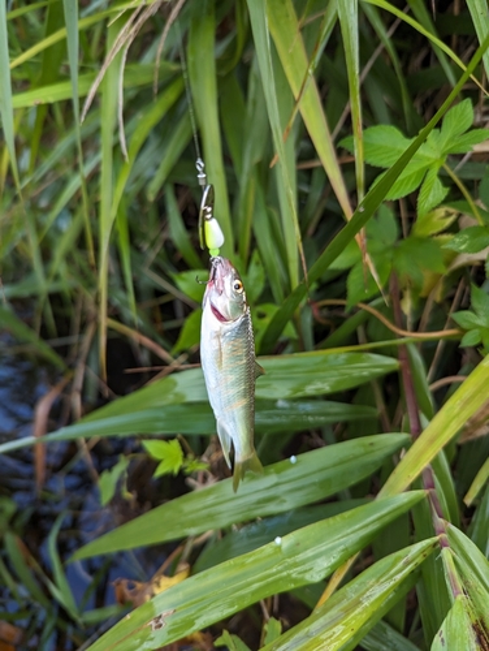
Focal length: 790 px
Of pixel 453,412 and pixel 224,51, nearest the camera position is pixel 453,412.
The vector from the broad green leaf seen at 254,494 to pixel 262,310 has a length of 9.5 cm.
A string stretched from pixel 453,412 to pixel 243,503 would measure 10.4 cm.
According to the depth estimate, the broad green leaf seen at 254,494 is 36.3 cm from the camera.
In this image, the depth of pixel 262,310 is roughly 40.6 cm.
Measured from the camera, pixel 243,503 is 36.2 cm away.
